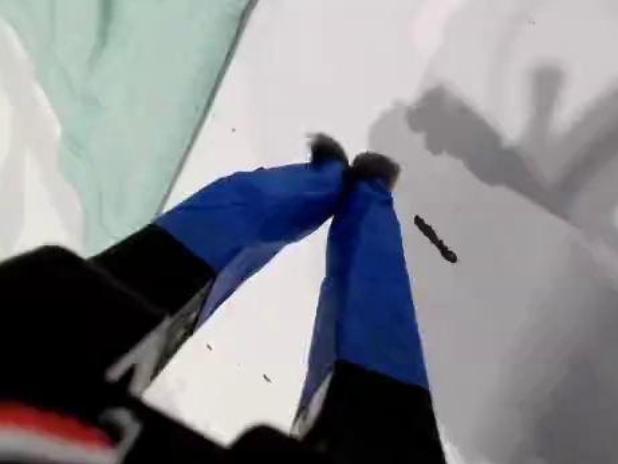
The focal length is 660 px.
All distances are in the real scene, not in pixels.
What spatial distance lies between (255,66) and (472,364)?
0.116 m

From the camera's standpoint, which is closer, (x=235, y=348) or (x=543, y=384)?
(x=543, y=384)

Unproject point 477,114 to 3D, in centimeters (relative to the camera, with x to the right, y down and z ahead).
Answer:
(4.2, -2.9, 16.1)

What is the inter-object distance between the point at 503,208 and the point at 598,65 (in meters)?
0.040

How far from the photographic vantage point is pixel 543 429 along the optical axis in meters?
0.166

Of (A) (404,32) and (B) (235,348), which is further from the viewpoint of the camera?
(B) (235,348)

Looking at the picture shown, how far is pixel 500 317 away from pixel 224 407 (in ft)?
0.434

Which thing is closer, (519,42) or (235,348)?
(519,42)

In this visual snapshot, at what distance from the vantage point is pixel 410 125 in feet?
0.576

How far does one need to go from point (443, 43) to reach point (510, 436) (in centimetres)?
10.4

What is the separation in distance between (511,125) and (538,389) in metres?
0.067

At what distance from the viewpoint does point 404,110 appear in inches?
6.93

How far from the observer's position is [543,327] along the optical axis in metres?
0.160

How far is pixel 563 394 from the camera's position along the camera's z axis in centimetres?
15.9

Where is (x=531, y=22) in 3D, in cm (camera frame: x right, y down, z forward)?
(5.0, -4.7, 14.7)

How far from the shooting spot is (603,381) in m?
0.152

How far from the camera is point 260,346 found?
9.31 inches

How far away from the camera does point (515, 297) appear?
164 millimetres

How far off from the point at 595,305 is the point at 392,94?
7.5 centimetres

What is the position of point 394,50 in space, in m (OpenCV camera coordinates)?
(0.023, -0.048, 0.175)

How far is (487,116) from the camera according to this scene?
159mm
